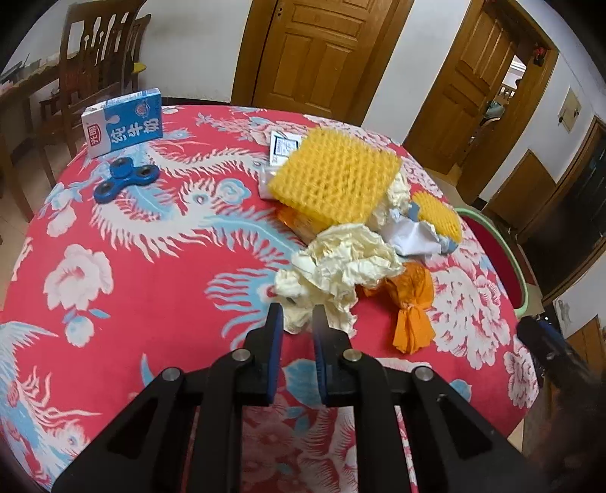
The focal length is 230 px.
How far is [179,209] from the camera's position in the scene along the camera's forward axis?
0.576 ft

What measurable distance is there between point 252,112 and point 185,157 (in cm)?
18.6

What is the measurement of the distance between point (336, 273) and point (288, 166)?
0.308ft

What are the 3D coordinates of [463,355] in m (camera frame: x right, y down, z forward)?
(0.145, 0.093, 0.154)

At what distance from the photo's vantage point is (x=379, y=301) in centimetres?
17.0

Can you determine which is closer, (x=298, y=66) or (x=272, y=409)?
(x=272, y=409)

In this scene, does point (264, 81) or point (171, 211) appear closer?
point (171, 211)

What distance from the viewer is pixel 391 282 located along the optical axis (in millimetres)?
143

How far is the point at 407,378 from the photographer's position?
0.069 metres

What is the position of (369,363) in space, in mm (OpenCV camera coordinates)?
(24, 39, 73)

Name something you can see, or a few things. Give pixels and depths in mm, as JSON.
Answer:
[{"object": "crumpled cream paper", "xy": [333, 266], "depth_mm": 123}, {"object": "red floral tablecloth", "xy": [152, 303], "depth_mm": 125}]

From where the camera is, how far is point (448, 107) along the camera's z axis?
1435 millimetres

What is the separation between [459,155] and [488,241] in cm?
218.4

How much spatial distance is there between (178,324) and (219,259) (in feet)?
0.181

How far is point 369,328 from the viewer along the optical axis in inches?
6.04

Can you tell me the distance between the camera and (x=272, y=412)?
0.106 meters

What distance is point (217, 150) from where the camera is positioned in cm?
24.3

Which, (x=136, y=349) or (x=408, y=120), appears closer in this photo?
(x=136, y=349)
